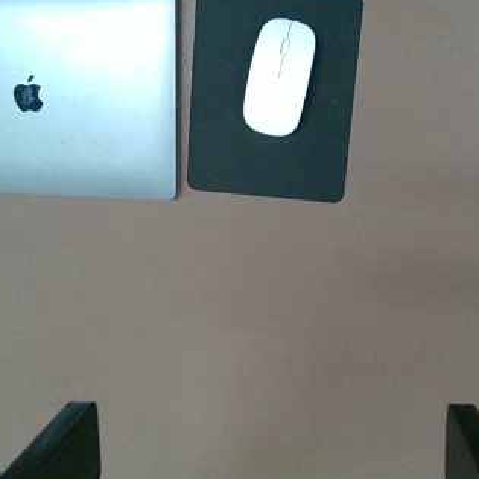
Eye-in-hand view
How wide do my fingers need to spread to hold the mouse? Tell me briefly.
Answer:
Close to 0.056 meters.
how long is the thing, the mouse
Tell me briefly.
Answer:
I'd put the mouse at 0.112 meters.
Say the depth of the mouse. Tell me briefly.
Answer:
Looks like 0.567 meters.
